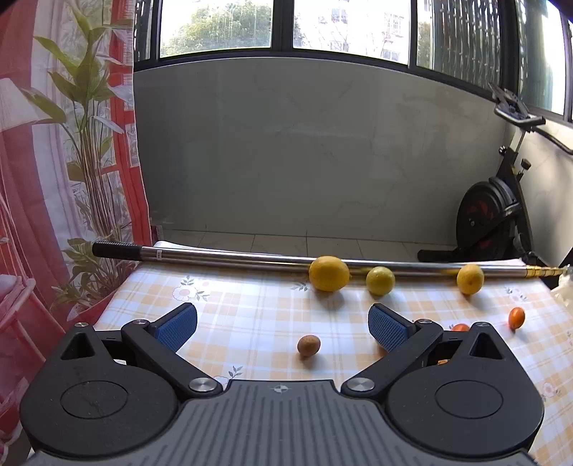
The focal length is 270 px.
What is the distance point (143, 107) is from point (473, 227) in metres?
1.90

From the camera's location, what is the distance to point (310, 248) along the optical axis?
1456mm

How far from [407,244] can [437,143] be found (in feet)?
2.08

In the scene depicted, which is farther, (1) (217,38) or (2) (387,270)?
(1) (217,38)

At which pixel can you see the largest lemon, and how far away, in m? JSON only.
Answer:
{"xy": [328, 273], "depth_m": 0.393}

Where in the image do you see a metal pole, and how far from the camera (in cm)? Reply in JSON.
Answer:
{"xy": [229, 257], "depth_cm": 45.4}

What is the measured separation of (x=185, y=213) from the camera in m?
1.51

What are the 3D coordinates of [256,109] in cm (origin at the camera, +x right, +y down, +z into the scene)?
(-12.4, -65.7, 121.7)

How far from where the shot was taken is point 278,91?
3.817 feet

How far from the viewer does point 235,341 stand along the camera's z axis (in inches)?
12.85

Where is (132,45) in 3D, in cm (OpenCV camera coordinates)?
(-47.4, -62.2, 57.7)

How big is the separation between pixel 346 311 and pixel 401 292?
11.6cm

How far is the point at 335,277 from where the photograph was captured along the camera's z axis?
394mm

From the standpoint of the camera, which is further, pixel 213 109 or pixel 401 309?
pixel 213 109

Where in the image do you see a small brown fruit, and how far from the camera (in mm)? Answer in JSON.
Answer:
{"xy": [308, 345], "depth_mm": 300}

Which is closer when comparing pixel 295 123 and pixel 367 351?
pixel 367 351

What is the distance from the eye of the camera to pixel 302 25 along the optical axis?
3.583ft

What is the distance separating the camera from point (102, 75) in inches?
20.34

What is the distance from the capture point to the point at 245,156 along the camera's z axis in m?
1.34

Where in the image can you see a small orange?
(516, 317)

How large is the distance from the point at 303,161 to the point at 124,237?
0.94 metres

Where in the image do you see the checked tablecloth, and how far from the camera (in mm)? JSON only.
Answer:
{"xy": [251, 308], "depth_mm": 380}
